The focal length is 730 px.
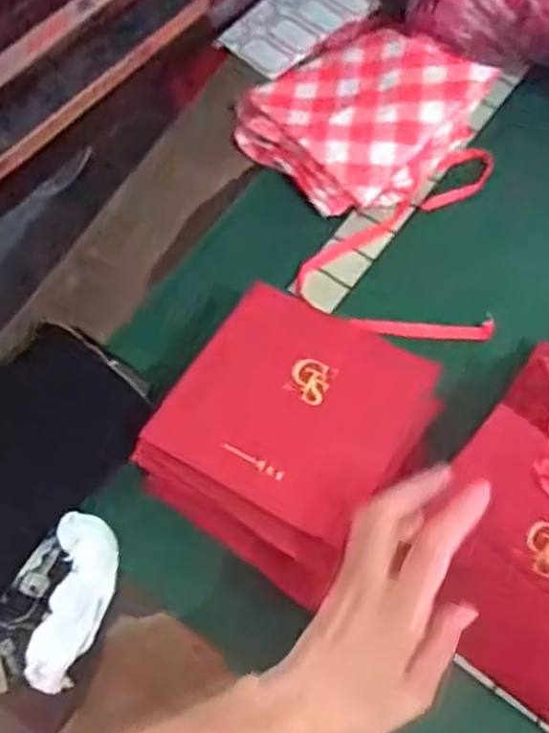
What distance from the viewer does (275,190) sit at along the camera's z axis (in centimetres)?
58.8

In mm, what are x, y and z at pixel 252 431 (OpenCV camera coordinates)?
(-14, 40, 442)

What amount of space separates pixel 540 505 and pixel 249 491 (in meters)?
0.167

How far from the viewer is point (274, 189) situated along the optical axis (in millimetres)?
588

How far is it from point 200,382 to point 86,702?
0.691ft

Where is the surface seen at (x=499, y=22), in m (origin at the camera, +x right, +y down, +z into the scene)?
(0.173, -0.263, 0.570)

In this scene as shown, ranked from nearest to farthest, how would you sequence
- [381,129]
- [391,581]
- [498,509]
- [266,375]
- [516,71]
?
1. [391,581]
2. [498,509]
3. [266,375]
4. [381,129]
5. [516,71]

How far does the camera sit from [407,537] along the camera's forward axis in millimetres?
361

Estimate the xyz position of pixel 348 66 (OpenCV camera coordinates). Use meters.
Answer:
(0.060, -0.241, 0.598)

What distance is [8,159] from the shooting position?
0.430m

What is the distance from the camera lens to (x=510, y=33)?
0.575 meters

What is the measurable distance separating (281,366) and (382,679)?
198mm

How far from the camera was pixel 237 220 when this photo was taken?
581 millimetres

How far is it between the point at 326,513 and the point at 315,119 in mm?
320

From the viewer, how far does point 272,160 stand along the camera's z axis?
1.966 ft

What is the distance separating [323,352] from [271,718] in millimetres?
223

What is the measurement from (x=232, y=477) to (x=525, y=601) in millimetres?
185

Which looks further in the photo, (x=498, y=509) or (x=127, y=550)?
(x=127, y=550)

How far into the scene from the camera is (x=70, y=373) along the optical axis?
1.644 feet

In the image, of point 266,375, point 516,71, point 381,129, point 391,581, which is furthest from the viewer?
point 516,71

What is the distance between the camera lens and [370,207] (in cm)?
57.2

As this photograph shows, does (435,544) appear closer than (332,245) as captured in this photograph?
Yes

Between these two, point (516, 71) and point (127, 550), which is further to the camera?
point (516, 71)
